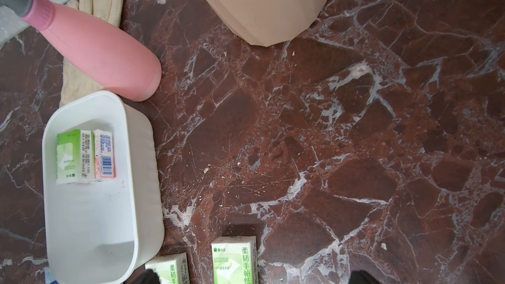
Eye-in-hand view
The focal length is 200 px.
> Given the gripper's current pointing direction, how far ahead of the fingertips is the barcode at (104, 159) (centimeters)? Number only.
23
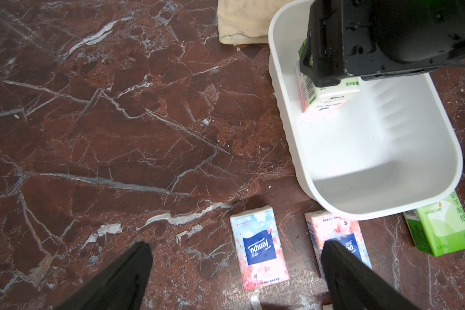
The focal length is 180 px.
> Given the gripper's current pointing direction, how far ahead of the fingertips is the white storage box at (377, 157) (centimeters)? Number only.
15
